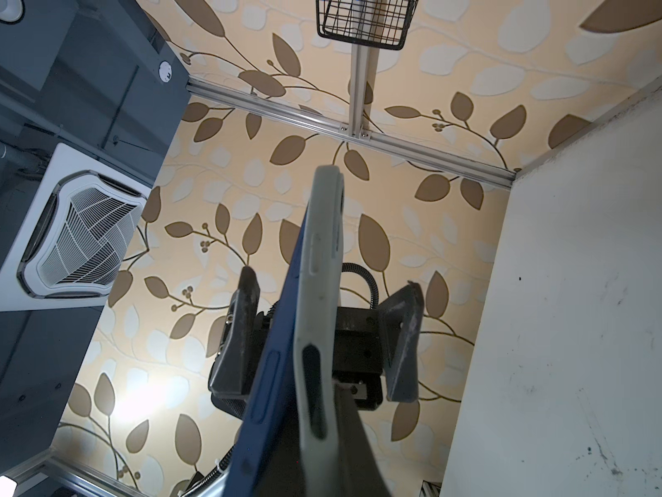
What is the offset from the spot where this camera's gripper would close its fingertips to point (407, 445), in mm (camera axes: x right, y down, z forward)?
(186, 392, 593)

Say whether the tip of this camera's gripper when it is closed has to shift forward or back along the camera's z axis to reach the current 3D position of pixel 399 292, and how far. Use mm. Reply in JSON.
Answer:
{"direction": "forward", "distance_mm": 109}

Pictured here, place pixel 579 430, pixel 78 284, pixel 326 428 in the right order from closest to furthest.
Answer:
1. pixel 326 428
2. pixel 579 430
3. pixel 78 284

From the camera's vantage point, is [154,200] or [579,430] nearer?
[579,430]

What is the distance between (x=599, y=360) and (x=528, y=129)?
423 mm

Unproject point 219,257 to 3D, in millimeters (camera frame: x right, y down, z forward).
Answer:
(-311, 23, 762)

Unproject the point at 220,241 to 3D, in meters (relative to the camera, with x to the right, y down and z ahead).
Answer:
(-0.313, -0.019, 0.768)

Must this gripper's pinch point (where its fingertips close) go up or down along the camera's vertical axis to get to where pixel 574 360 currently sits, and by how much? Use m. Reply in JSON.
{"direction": "down", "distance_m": 0.089}

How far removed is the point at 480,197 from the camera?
76.0 cm

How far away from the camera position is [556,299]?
0.447 meters

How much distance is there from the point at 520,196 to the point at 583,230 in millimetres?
231

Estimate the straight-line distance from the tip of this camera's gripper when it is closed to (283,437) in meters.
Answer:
0.029

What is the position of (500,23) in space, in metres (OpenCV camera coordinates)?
(0.245, -0.304, 0.409)

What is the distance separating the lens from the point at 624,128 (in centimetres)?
41.9

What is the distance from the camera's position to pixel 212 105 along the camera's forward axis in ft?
2.705

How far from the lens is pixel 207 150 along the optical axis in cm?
80.6

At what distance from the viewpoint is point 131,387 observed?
71.9cm

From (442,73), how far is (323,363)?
23.36 inches

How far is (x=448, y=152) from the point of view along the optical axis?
74.1 cm

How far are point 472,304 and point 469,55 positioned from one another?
0.518 metres

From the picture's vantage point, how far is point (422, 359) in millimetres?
713

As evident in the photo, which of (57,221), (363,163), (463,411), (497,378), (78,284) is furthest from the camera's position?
(78,284)

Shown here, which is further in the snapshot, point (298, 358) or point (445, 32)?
point (445, 32)

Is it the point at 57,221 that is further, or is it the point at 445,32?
the point at 57,221

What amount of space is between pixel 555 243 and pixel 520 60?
0.931 feet

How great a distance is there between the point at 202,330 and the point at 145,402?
225 mm

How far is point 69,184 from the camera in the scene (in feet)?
5.112
